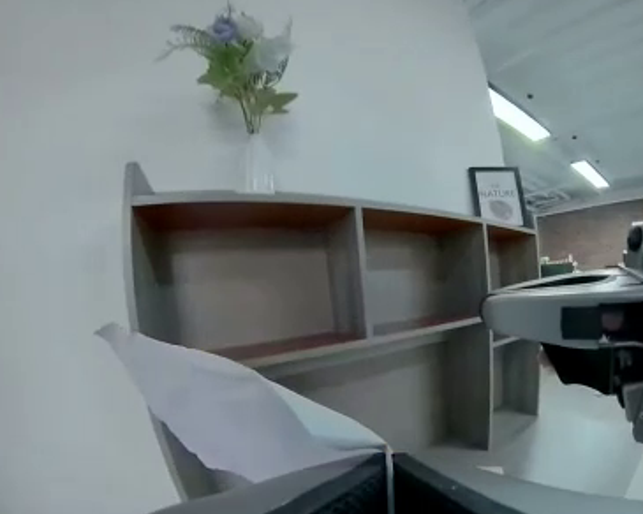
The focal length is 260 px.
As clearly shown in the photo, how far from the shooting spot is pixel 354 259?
0.443 metres

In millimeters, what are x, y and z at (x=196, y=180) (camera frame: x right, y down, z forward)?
(-234, -148, 513)

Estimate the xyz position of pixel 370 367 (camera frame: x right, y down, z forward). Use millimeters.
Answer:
(102, 237, 536)

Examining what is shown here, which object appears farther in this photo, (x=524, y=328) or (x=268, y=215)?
(x=268, y=215)

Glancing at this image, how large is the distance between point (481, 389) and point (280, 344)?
48.6cm

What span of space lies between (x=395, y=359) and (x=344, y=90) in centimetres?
67.1

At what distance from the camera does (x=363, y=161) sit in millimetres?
640

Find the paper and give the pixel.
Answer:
(235,403)

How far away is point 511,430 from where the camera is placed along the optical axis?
49.9cm

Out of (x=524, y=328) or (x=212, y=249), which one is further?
(x=212, y=249)

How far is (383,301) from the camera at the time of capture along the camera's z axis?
0.588 meters

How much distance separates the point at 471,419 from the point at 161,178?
87.3 centimetres

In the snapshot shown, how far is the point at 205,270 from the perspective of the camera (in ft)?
1.583

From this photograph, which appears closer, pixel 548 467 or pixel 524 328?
pixel 524 328

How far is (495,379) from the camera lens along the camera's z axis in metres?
0.663

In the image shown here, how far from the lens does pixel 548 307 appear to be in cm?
11.6

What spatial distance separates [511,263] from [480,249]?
28.6 centimetres

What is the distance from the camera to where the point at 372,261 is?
0.595 m
